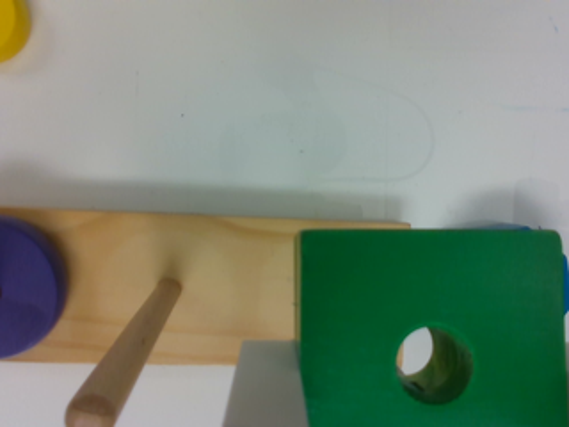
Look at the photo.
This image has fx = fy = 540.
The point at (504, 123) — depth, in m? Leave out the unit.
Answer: 0.336
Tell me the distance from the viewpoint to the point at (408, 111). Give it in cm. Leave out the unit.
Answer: 33.2
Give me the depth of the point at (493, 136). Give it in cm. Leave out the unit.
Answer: 33.6
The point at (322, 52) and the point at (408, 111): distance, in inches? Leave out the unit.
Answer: 2.5
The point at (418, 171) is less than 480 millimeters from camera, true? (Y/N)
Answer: Y
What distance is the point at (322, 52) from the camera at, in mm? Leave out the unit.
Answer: 327
